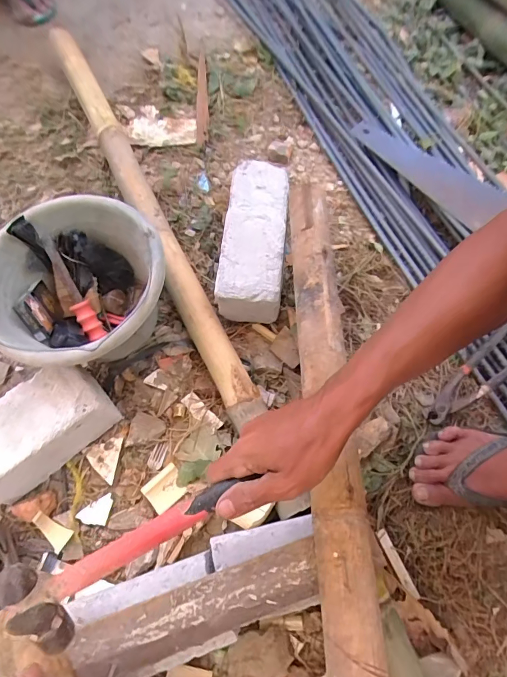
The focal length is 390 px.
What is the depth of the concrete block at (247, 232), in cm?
65.8
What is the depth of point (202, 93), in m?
0.849
